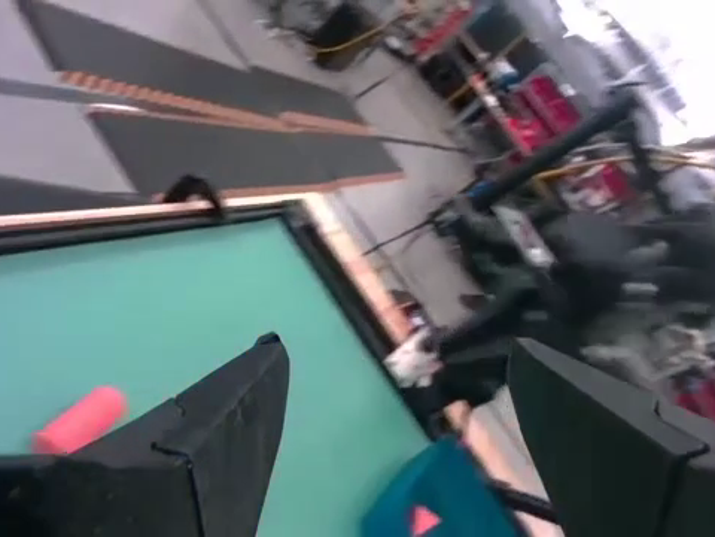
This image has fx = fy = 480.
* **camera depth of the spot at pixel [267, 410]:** 4 inches.
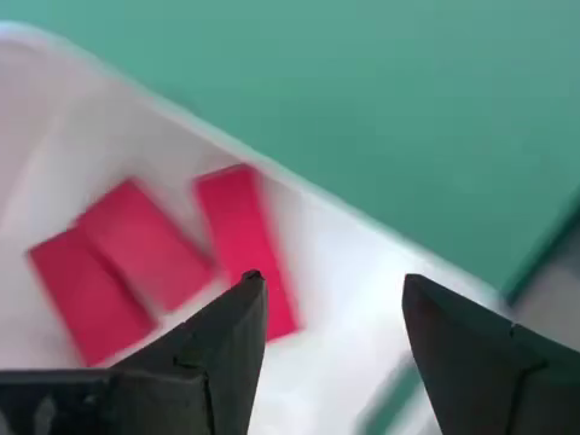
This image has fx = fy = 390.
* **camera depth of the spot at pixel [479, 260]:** 9 inches.
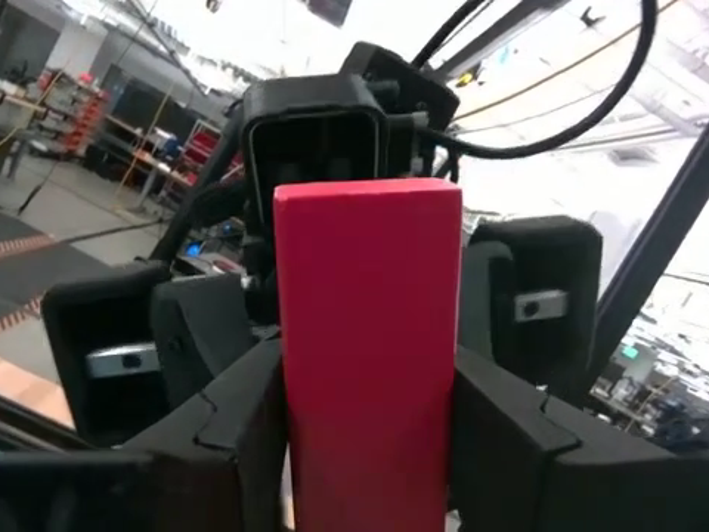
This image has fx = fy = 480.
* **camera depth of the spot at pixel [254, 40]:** 194 inches.
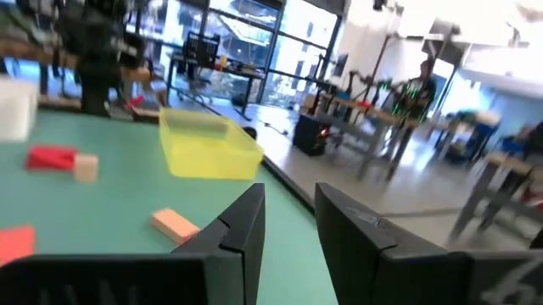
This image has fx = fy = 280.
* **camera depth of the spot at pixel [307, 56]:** 193 inches.
